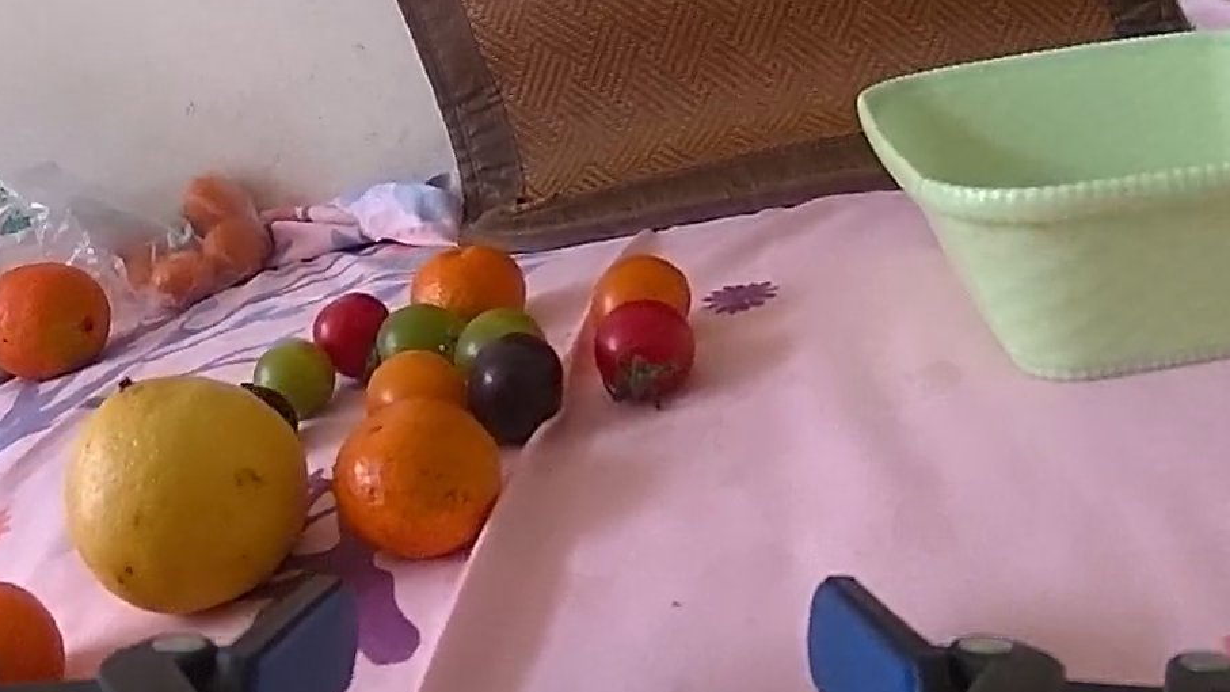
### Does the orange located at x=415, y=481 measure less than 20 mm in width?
No.

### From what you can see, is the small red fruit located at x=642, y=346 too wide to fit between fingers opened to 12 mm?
Yes.

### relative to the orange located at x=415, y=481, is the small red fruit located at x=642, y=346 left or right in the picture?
Right.

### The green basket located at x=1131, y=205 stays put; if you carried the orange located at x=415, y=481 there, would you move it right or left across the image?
Right.

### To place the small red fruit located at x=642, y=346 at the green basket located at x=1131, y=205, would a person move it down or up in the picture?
Up.

